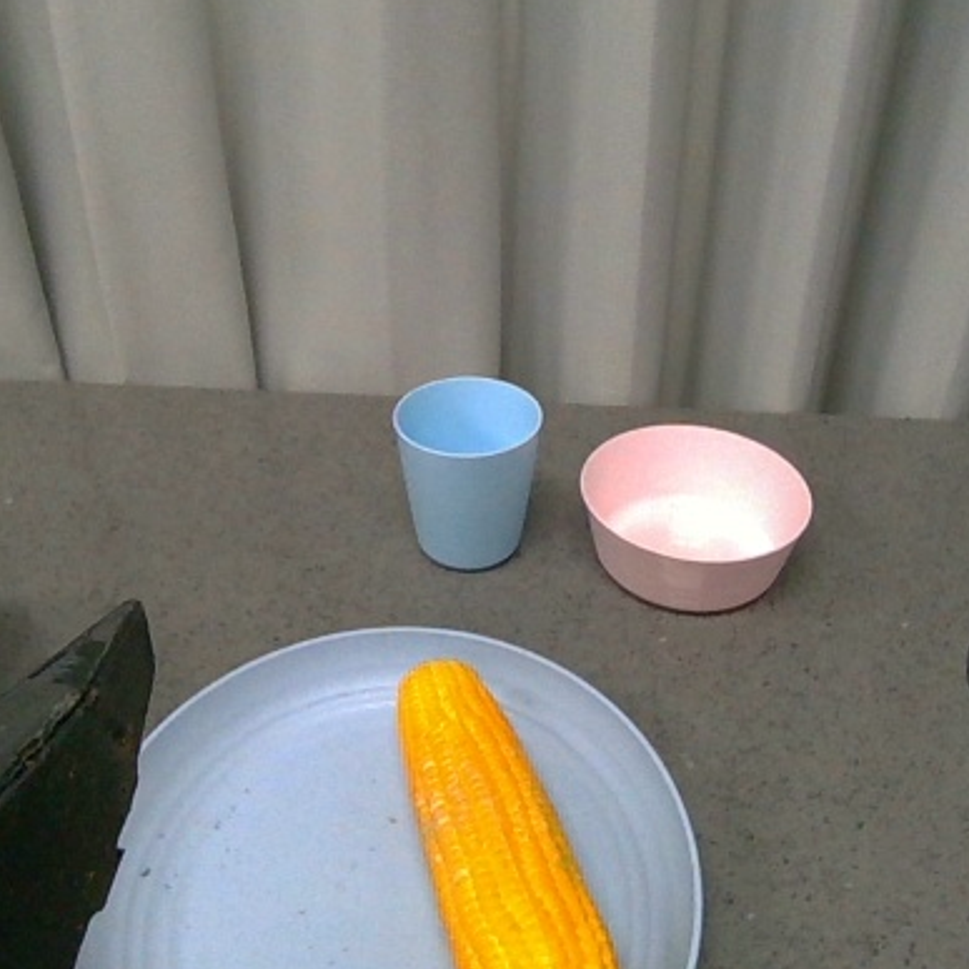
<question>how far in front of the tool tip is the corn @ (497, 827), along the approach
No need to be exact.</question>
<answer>It's 15 centimeters.</answer>
